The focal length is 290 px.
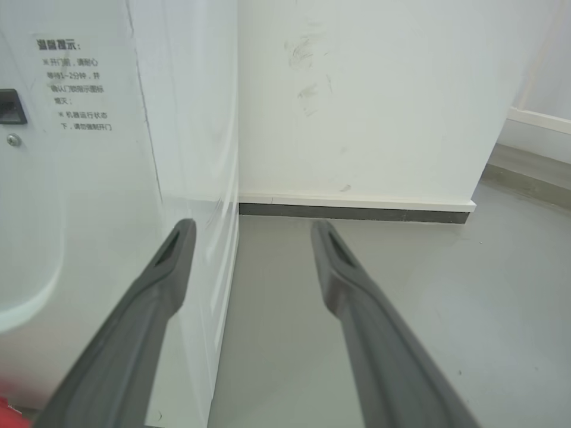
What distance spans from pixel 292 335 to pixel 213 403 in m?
0.194

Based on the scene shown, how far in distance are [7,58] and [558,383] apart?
2.846 ft

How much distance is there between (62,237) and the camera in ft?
0.673

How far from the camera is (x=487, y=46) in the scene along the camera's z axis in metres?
0.688

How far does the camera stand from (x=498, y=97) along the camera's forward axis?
750 millimetres

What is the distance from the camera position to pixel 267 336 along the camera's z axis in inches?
23.25

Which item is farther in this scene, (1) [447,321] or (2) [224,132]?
(1) [447,321]

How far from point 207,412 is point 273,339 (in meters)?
0.185

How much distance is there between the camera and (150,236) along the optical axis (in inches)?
8.00

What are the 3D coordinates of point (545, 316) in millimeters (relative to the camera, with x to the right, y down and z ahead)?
(567, 224, 687)

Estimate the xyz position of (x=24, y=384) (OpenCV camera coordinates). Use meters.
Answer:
(-0.350, 0.232, 0.344)

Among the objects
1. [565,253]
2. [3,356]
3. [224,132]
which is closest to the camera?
[3,356]

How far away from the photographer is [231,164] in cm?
58.3

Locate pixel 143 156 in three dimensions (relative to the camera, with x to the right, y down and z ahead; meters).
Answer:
(-0.086, -0.035, 0.168)

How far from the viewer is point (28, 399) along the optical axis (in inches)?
14.58

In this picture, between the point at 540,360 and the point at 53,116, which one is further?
the point at 540,360

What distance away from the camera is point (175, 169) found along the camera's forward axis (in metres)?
0.215

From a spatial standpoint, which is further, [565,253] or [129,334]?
[565,253]

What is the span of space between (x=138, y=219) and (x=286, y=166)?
0.672 meters

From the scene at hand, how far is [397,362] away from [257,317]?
1.961 feet

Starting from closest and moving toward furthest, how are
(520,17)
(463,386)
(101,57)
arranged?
1. (101,57)
2. (463,386)
3. (520,17)

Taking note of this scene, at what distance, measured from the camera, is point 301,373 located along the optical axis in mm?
533

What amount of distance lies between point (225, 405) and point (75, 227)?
0.419 m
